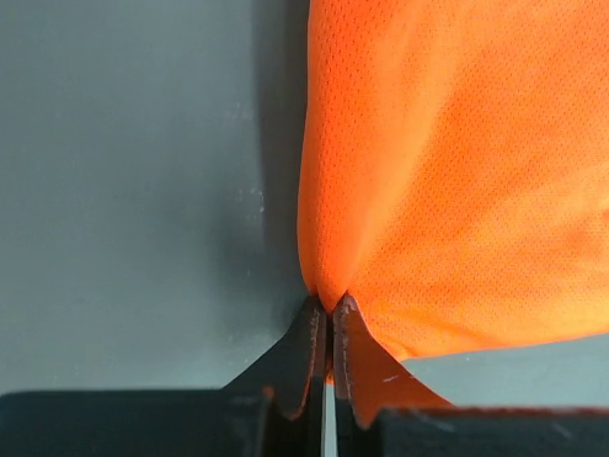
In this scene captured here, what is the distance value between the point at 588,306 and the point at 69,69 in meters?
0.178

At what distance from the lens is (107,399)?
0.113 ft

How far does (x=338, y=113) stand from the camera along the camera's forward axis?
0.385 ft

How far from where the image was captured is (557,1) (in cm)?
12.9

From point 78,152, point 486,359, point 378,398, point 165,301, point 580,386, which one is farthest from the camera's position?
point 580,386

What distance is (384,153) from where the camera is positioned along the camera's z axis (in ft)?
0.415

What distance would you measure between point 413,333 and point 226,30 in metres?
0.106

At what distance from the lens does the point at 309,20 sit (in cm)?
11.4

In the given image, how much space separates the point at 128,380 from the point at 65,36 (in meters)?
0.090

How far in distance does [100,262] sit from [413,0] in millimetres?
100

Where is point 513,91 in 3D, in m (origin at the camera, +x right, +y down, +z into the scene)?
(0.060, -0.039, 0.135)

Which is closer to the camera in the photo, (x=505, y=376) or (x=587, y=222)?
(x=587, y=222)

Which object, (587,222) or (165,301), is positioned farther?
(587,222)

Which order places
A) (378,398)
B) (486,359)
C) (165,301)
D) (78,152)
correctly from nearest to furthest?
(378,398), (78,152), (165,301), (486,359)

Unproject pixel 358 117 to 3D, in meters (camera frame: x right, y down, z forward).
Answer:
(0.013, -0.027, 0.119)

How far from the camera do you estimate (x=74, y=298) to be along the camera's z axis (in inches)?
4.86

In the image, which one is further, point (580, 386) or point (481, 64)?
point (580, 386)

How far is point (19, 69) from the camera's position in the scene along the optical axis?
102mm

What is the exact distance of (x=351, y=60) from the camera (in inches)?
4.49

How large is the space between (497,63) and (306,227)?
69 mm

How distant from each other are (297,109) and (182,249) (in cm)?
4.8

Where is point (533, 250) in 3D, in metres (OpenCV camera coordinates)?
(0.076, 0.007, 0.155)

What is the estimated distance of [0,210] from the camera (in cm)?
11.0
